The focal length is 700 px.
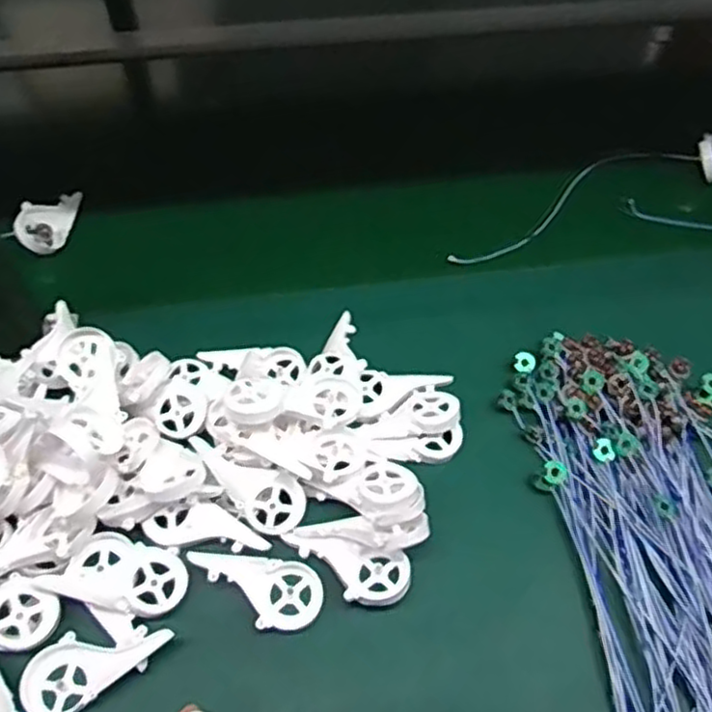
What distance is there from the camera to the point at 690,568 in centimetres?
49.1

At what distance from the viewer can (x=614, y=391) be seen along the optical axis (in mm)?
564

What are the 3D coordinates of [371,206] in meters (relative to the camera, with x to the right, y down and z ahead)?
(0.016, -0.154, 0.722)

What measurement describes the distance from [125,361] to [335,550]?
22.8 centimetres

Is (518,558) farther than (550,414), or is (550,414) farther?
(550,414)

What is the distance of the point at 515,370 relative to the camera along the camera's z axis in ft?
1.933

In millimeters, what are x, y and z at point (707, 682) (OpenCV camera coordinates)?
(229, 212, 454)

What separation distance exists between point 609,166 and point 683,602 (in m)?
0.475

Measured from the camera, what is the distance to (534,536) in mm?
515

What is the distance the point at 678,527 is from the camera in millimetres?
506

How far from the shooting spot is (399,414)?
55.1 centimetres

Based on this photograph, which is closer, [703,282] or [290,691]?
[290,691]

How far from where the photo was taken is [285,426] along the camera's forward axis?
0.540m

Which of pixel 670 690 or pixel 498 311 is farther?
pixel 498 311

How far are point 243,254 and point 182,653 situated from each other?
1.399 feet

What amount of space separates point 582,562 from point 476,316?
0.222 metres

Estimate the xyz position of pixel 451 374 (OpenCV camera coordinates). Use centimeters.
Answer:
(8.1, 1.6, 59.0)

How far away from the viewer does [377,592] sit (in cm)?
48.0

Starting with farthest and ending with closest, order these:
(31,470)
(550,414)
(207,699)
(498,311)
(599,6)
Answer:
(599,6)
(498,311)
(550,414)
(31,470)
(207,699)

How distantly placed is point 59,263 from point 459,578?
0.504 meters

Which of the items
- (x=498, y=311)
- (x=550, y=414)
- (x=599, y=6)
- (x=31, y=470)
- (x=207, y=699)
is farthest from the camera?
(x=599, y=6)

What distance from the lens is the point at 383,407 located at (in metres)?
0.561

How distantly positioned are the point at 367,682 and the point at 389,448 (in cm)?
16.6
